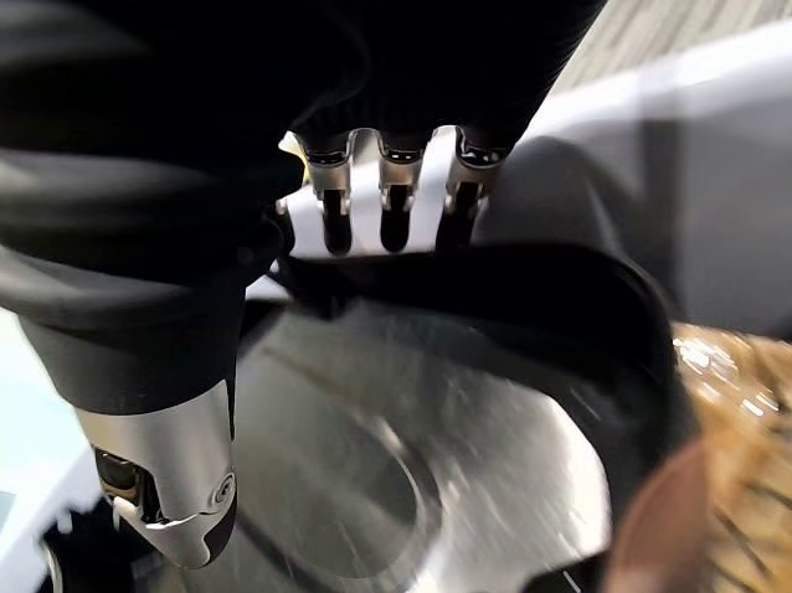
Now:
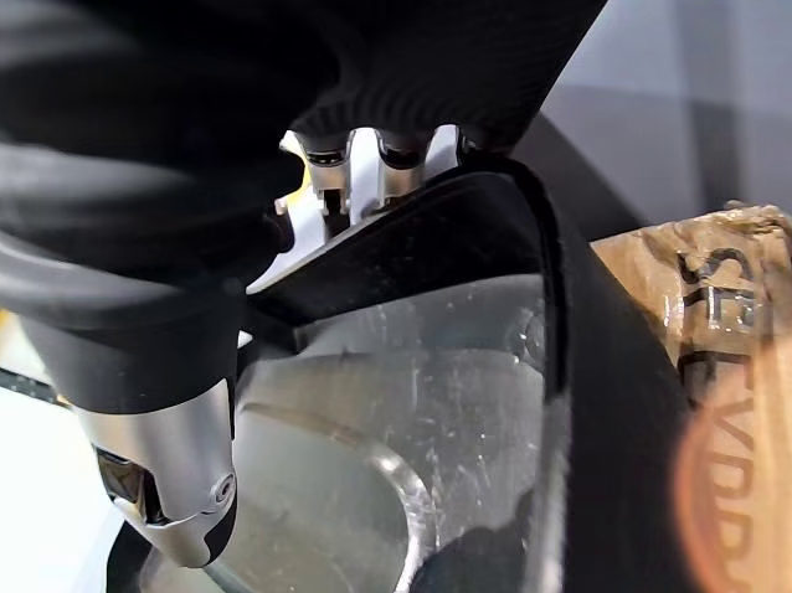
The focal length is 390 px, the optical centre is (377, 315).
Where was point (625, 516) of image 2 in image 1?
on the gripper
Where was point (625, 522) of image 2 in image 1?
on the gripper
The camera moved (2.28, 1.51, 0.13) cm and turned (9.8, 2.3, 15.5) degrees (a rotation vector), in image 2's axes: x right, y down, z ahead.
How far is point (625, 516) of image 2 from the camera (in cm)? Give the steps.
Same point in image 1: it moves with the camera, so can't triangulate
Estimated depth: about 5.8 cm
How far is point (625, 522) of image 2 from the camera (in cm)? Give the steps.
Same point in image 1: it moves with the camera, so can't triangulate
Estimated depth: about 5.7 cm
